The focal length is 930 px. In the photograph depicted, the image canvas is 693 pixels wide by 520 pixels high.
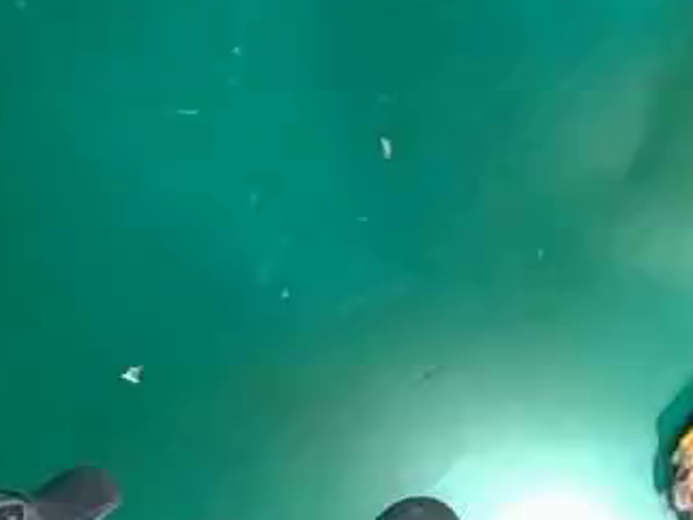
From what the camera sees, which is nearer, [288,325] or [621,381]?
[288,325]

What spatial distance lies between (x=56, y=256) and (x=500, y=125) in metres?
0.134

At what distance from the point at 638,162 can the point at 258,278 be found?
15.0cm

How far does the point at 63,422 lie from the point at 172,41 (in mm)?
87

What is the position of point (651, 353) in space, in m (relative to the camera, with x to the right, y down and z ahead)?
(0.113, 0.036, 0.363)

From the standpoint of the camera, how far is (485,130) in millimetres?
263

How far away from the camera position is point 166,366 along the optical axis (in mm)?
216

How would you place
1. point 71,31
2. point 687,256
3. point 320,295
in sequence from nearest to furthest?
point 71,31, point 320,295, point 687,256

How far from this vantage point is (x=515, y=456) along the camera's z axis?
0.326 meters

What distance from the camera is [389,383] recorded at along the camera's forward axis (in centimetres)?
27.1

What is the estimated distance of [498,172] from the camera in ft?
0.894

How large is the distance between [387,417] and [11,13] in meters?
0.160

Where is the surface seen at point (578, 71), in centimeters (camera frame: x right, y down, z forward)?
(6.5, -5.4, 28.0)

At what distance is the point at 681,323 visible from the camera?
1.215 ft

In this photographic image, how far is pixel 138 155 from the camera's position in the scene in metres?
0.194

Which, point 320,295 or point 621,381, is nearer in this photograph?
point 320,295

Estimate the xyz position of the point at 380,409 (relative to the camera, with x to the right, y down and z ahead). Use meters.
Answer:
(0.009, 0.044, 0.272)

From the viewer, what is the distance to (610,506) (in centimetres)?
38.3

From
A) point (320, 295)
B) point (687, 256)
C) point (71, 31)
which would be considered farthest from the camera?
point (687, 256)

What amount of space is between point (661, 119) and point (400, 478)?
0.143 m

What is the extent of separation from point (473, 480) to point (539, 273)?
0.073 meters

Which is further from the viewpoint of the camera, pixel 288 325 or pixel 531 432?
pixel 531 432

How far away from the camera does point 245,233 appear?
0.720ft
